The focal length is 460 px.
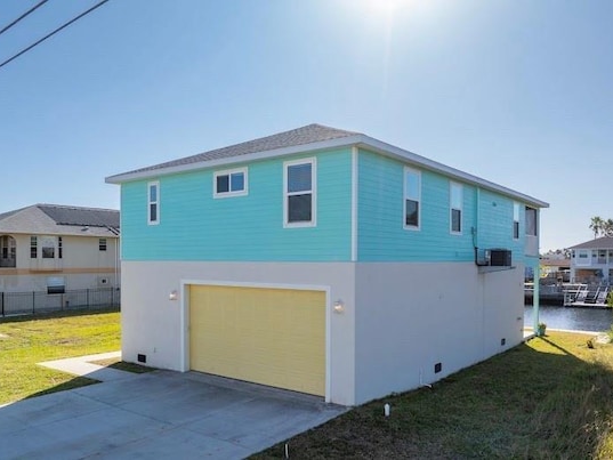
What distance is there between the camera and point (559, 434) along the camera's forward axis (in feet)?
22.0

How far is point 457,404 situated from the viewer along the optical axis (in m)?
8.62

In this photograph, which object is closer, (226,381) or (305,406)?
(305,406)

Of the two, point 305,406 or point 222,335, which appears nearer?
point 305,406

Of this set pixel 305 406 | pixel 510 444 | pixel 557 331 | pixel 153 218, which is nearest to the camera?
pixel 510 444

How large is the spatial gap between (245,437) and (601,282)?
168 ft

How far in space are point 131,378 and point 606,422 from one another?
9.15 metres

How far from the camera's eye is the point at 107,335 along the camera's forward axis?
16.8 metres

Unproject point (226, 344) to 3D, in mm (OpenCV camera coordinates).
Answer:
(-1792, 2558, 10356)

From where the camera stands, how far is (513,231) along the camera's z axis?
15.3 meters

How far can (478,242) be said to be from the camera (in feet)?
42.3

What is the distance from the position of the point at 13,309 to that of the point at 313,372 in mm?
21423

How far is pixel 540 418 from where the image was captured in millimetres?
7582

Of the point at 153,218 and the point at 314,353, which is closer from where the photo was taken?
the point at 314,353

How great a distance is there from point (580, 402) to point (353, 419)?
422 cm

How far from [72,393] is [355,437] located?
577 centimetres

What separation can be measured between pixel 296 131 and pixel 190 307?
4927mm

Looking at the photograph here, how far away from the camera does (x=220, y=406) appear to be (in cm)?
829

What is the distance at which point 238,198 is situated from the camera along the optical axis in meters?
9.87

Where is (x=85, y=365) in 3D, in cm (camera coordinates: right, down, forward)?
(-551, 338, 1152)

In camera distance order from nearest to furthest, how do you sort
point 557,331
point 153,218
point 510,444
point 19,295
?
point 510,444, point 153,218, point 557,331, point 19,295

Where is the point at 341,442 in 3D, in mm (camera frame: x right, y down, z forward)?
(507, 3036, 6595)

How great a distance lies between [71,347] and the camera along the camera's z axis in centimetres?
1423
